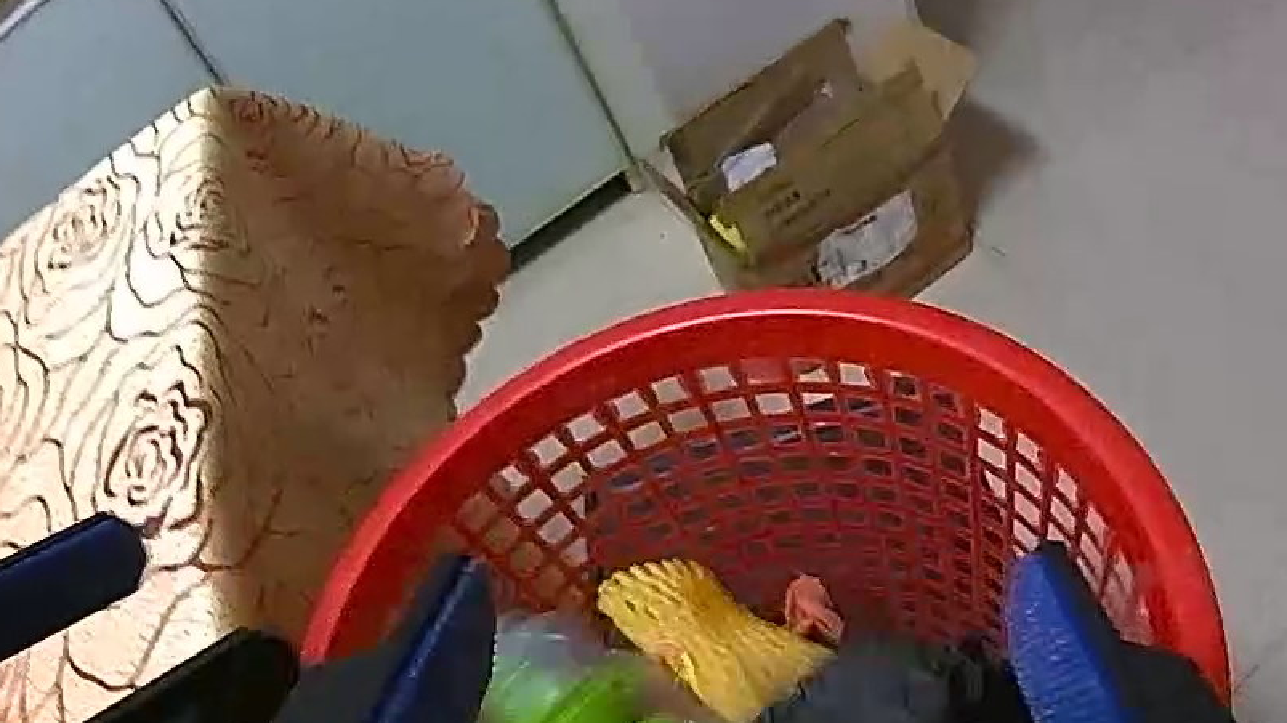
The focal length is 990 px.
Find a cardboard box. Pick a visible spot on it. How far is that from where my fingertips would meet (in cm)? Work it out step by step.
Where the fingertips would meet: at (762, 595), depth ≈ 12.9 cm
Cardboard box: at (819, 170), depth ≈ 96.5 cm
Ahead = object depth - fingertip depth = 96.5 - 12.9 = 83.6 cm
Right of the fingertips ≈ 6.3 cm
Down from the fingertips ≈ -18.6 cm
Straight-line distance = √(ahead² + right² + down²) = √(83.6² + 6.3² + (-18.6)²) = 85.9 cm
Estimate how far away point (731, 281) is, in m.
1.098
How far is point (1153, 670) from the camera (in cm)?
9.0
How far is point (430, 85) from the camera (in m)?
1.127
